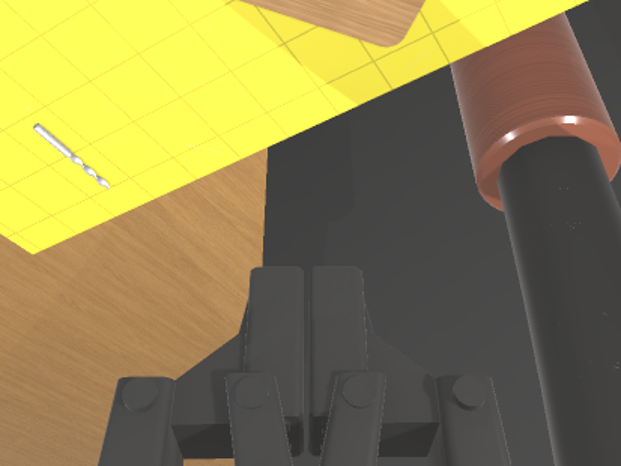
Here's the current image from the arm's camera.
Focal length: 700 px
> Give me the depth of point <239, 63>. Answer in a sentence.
The range from the camera to point <239, 63> is 39.1cm.
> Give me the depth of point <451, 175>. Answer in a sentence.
The range from the camera to point <451, 175> is 76.4cm.
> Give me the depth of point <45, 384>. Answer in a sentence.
The range from the camera to point <45, 384> is 224.1cm.
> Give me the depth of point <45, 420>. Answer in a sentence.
The range from the camera to point <45, 420> is 244.7cm.
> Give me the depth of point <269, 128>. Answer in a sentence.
The range from the camera to point <269, 128> is 43.0cm.
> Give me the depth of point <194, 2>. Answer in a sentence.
The range from the camera to point <194, 2> is 36.1cm.
